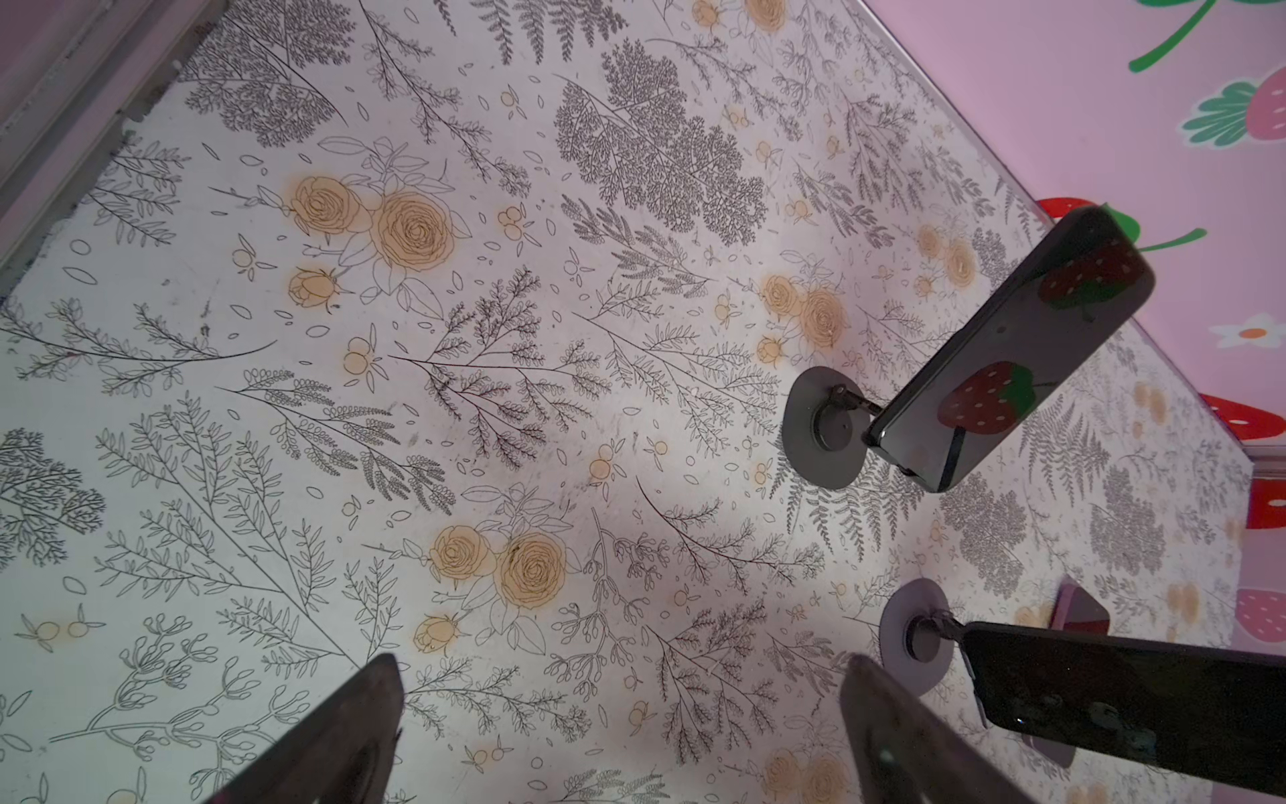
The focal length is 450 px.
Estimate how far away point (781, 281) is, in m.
0.317
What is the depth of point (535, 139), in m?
0.258
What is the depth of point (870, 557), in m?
0.335
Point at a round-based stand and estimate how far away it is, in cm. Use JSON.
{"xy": [917, 651], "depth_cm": 34.4}
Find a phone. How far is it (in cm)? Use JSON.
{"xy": [1082, 283], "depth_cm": 22.6}
